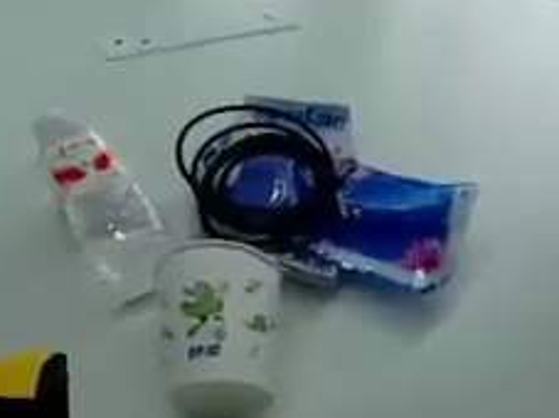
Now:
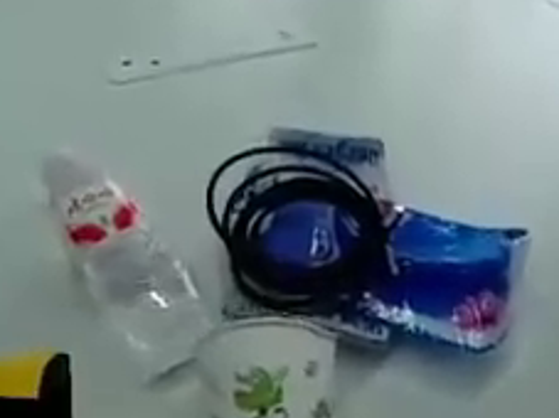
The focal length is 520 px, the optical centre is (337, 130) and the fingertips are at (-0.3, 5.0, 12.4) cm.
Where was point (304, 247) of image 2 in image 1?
[265, 195]
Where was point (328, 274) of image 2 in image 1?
[285, 217]
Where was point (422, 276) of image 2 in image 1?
[372, 222]
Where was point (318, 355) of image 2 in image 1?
[260, 276]
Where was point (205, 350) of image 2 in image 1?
[161, 271]
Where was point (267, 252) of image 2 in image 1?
[232, 200]
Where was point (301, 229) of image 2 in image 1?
[264, 181]
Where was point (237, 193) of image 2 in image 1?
[207, 145]
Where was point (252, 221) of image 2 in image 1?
[220, 172]
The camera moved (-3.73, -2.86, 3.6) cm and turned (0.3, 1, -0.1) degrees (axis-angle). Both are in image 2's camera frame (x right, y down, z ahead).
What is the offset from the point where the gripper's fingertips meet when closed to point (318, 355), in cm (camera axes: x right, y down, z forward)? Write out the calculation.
Same point in image 1: (260, 276)
Lens distortion: too large to triangulate
Depth ~ 23.8 cm
Right of the camera ~ -0.9 cm
Down from the camera ~ 11.0 cm
Offset = (right, down, depth) - fingertips = (-0.9, 11.0, 23.8) - (-0.3, 5.0, 12.4) = (-0.6, 6.0, 11.4) cm
Between the fingers? no
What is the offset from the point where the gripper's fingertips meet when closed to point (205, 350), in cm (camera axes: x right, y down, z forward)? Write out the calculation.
Same point in image 1: (161, 271)
Lens distortion: too large to triangulate
Depth ~ 23.3 cm
Right of the camera ~ -6.5 cm
Down from the camera ~ 10.8 cm
Offset = (right, down, depth) - fingertips = (-6.5, 10.8, 23.3) - (-0.3, 5.0, 12.4) = (-6.2, 5.8, 10.9) cm
Between the fingers? no
